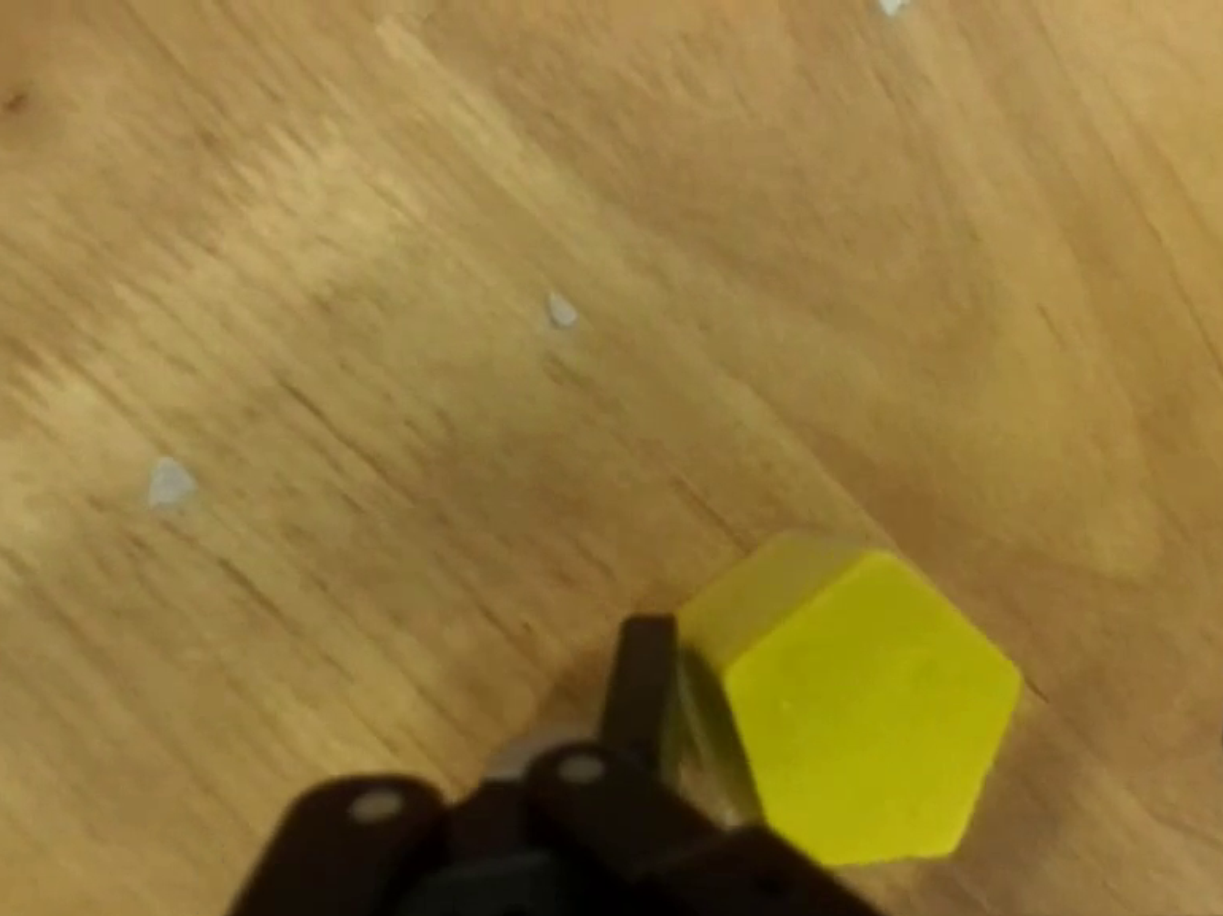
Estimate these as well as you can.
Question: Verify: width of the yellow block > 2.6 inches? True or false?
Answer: False

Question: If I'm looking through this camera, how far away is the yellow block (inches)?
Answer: 5.9

